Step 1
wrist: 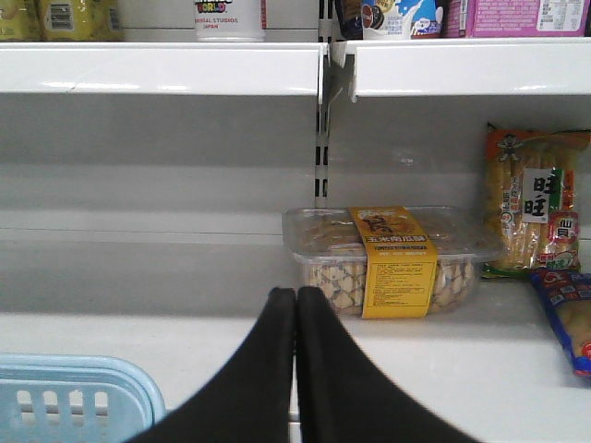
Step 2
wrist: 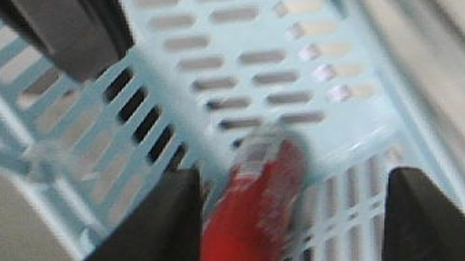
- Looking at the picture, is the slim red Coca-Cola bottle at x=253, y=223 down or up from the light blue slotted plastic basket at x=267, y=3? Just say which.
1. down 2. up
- 1
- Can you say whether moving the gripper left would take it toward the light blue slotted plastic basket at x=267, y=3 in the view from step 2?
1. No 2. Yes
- 2
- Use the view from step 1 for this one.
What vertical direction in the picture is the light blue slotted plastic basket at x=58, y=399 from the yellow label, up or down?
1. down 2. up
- 1
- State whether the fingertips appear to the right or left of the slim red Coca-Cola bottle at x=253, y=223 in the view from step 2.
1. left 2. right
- 2
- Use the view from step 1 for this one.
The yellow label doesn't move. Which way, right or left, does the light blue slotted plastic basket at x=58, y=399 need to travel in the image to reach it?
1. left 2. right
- 2
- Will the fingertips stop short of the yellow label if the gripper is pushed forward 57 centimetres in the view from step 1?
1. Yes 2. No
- 2
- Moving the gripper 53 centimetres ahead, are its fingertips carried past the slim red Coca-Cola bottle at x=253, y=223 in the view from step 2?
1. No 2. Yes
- 2
